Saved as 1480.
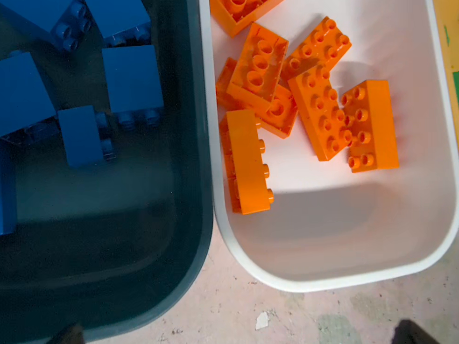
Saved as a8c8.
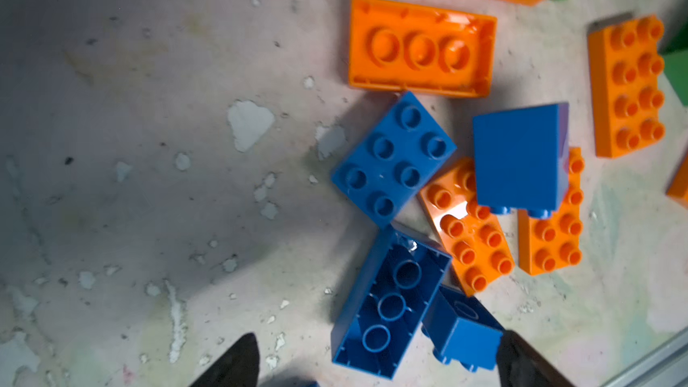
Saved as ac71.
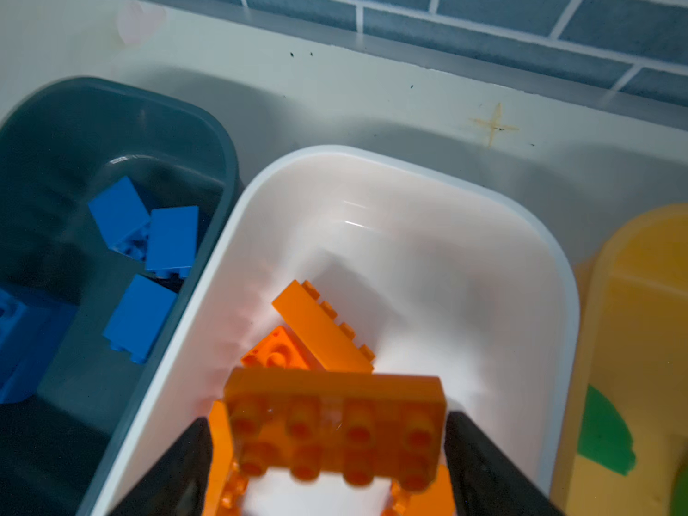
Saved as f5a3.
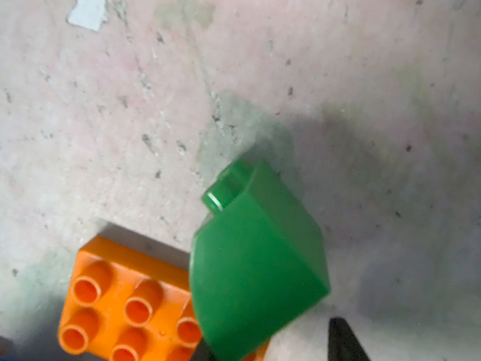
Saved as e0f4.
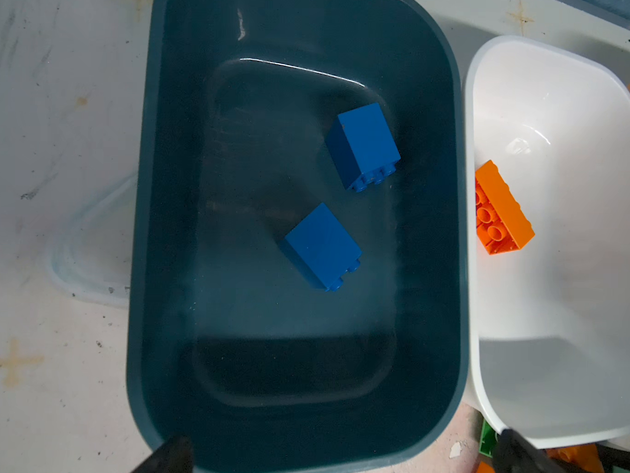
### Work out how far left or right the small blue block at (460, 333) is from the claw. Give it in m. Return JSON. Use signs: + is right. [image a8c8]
{"right_m": 0.039}

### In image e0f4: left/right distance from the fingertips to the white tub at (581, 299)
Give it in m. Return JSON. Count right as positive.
{"right_m": 0.205}

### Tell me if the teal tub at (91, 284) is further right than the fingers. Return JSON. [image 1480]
{"answer": false}

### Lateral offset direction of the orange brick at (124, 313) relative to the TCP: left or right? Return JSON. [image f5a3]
{"answer": "left"}

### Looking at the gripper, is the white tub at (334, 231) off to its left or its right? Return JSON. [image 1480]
{"answer": "right"}

